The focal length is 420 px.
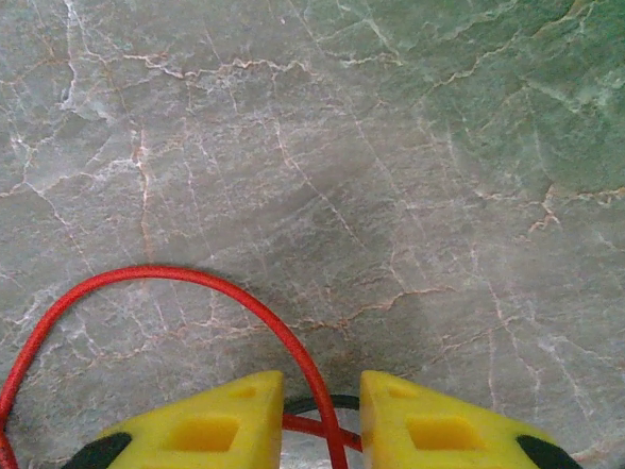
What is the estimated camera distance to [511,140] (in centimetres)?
10.6

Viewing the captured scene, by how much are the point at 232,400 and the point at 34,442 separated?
82mm

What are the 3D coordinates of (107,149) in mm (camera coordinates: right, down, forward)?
(-55, -23, 113)

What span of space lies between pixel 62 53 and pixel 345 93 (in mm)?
77

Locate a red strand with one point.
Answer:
[190,275]

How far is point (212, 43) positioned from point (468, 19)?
0.067 m

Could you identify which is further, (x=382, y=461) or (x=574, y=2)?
(x=574, y=2)

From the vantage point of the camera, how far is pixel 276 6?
108 mm

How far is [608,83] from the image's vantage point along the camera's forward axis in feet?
0.342

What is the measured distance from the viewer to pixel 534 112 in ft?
0.347

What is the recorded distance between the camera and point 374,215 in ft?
0.359

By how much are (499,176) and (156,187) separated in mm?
91

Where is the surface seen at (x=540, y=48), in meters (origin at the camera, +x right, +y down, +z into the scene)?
(0.059, -0.048, 0.105)

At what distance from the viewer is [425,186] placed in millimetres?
108

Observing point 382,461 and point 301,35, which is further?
point 301,35

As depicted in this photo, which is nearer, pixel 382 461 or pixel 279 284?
pixel 382 461

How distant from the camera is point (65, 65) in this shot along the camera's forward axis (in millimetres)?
112

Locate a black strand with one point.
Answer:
(344,402)

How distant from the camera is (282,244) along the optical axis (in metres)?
0.111
